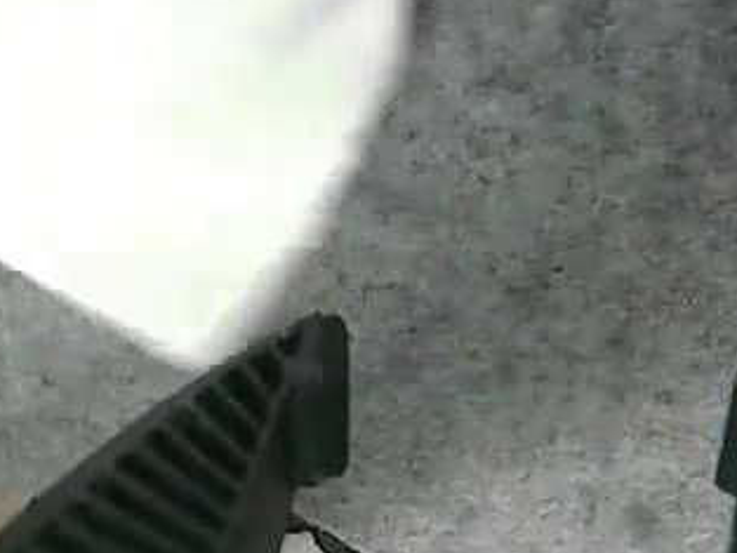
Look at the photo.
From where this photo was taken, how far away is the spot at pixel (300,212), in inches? about 8.2 inches
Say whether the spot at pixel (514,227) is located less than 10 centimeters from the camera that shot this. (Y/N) N
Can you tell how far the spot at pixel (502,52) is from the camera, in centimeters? about 18.4 centimeters
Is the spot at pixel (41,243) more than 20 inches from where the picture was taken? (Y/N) N
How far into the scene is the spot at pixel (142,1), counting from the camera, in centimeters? about 18.6 centimeters
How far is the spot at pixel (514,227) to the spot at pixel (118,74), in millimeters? about 80 millimeters
